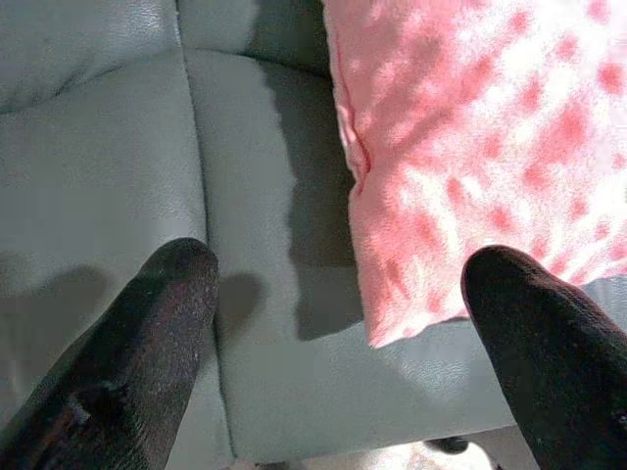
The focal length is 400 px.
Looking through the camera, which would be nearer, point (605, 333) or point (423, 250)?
point (605, 333)

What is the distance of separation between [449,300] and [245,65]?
0.526 ft

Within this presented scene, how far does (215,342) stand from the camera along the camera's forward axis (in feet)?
0.633

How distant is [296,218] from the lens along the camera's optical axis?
201 mm

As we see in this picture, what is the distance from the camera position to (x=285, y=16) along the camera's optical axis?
213 mm

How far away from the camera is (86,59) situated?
0.674 feet

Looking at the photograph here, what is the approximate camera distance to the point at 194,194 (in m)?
0.198

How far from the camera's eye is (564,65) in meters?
0.153

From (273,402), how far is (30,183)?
0.524ft

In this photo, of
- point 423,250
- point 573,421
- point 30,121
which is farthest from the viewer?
point 30,121

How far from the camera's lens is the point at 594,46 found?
153mm

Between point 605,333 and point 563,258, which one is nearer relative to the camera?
point 605,333

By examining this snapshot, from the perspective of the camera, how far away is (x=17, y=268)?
17.9cm

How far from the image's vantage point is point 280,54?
21.5 cm

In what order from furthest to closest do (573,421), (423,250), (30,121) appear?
(30,121), (423,250), (573,421)

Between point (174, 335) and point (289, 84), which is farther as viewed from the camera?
point (289, 84)

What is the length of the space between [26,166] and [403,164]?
178 mm

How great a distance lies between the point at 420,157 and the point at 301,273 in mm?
82

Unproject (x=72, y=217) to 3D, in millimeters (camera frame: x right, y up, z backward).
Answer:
(-117, 9, -186)

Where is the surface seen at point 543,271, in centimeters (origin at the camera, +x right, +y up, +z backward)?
(4.7, -0.7, -8.3)

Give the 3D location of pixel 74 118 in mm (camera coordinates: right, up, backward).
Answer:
(-123, 60, -197)

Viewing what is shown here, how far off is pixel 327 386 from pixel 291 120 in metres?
0.139

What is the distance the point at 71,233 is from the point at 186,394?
0.138 metres
